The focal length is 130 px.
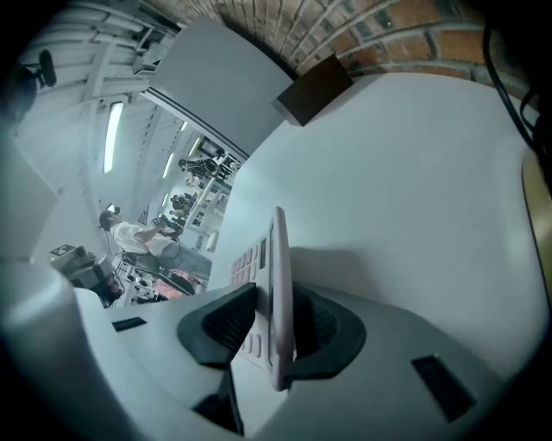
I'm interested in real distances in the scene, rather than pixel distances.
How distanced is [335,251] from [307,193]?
0.086 meters

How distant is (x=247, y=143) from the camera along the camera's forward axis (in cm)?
70.8

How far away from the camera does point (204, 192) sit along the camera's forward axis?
1.695 m

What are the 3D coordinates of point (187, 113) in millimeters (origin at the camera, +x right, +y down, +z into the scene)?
(-484, -585, 530)

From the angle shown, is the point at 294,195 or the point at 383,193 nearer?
the point at 383,193

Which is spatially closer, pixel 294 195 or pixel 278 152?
pixel 294 195

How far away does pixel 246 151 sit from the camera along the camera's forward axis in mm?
741

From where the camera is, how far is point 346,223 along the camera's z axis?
10.8 cm

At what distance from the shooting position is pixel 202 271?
1016mm

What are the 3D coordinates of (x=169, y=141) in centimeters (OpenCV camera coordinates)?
(-314.3, -229.3, 295.3)

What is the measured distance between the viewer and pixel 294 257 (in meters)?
0.135

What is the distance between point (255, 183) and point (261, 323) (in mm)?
302

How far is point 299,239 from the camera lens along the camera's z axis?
0.141m

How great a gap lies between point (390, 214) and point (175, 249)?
53.90 inches

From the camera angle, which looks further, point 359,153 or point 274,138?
point 274,138

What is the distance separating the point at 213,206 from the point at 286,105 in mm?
1777

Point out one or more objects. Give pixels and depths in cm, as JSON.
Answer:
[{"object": "calculator", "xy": [279, 251], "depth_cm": 9.3}]

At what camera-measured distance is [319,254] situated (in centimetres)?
11.4
